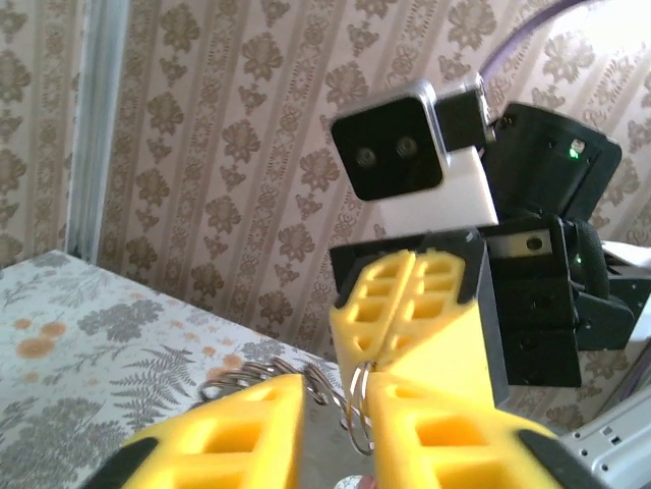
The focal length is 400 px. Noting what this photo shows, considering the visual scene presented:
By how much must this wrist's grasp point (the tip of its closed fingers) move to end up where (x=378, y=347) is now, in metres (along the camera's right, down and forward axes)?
(0.013, -0.005, 0.020)

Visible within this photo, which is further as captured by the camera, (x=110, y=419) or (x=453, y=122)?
(x=110, y=419)

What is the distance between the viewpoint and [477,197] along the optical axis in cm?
17.5

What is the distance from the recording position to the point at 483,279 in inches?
5.09

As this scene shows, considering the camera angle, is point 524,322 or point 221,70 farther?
point 221,70

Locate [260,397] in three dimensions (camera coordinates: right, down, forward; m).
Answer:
(-0.014, 0.030, 0.079)

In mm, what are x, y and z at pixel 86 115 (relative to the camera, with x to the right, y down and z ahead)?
(-413, -221, 669)

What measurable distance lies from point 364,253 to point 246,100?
0.533 meters

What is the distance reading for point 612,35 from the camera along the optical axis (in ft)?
1.727

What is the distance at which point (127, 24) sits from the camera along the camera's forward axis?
2.092 feet

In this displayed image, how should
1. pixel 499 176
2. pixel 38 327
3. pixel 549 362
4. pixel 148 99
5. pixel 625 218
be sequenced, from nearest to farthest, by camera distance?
1. pixel 549 362
2. pixel 499 176
3. pixel 38 327
4. pixel 625 218
5. pixel 148 99

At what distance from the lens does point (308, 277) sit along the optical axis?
713mm

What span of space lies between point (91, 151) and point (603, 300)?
773mm

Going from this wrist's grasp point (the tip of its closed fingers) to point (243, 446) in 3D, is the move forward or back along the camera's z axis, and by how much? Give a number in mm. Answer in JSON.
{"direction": "back", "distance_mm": 32}

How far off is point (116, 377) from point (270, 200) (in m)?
0.350

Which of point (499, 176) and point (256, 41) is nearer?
point (499, 176)

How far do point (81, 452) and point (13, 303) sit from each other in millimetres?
286

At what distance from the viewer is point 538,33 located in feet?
1.776

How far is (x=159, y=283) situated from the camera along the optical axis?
781 mm

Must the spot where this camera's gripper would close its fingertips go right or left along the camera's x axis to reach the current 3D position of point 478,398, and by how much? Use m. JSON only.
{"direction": "right", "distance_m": 0.042}

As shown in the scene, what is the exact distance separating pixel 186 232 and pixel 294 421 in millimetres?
710

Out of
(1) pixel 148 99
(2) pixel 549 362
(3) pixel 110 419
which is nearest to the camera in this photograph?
(2) pixel 549 362

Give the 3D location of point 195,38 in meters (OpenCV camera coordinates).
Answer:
(-0.212, -0.329, 0.625)

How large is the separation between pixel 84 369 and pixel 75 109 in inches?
16.92

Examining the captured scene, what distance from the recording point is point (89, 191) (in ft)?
2.375

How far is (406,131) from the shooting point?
6.16 inches

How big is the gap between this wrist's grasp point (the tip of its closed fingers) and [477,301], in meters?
0.051
